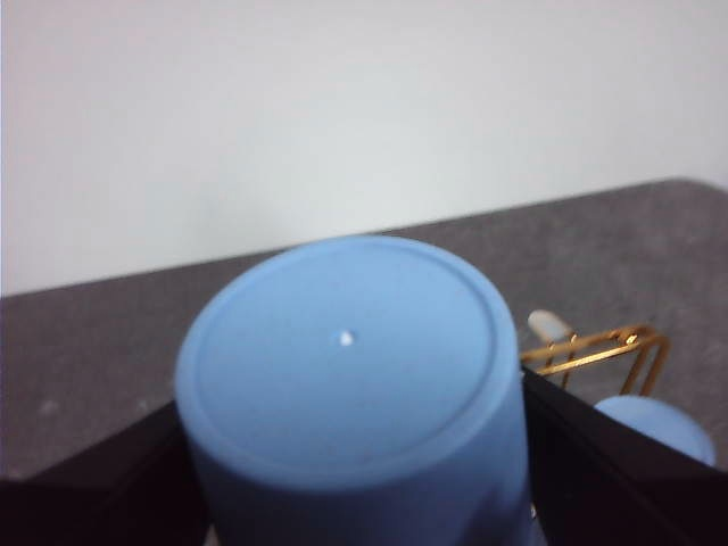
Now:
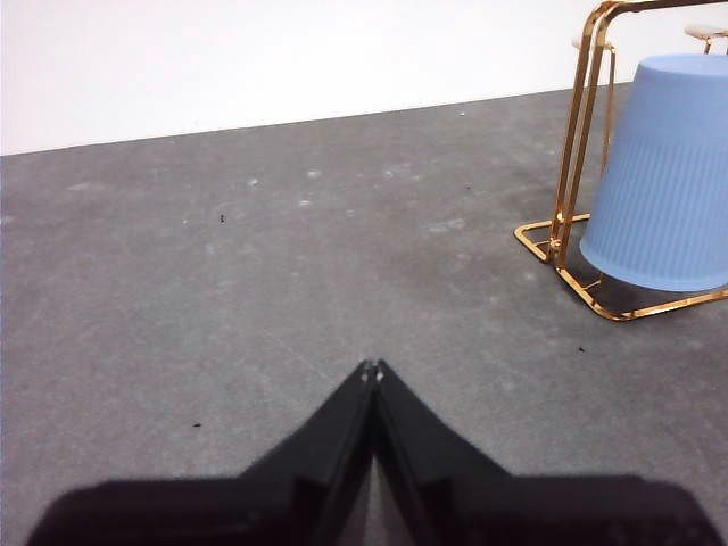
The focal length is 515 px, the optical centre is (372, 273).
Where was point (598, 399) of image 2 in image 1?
out of view
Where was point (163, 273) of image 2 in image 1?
out of view
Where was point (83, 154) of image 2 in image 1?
out of view
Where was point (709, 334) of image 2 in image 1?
out of view
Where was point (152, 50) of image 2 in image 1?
out of view
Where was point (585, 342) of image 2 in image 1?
out of view
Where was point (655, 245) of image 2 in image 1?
out of view
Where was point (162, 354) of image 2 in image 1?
out of view
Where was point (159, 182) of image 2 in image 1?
out of view
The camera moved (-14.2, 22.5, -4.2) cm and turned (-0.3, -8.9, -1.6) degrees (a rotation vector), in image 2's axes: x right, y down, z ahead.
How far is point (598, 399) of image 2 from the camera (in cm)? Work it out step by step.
In image 1: out of view, so can't triangulate
Depth by eye ~ 27.6 cm
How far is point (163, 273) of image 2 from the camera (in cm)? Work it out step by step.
In image 1: out of view, so can't triangulate
Depth by eye ~ 41.1 cm
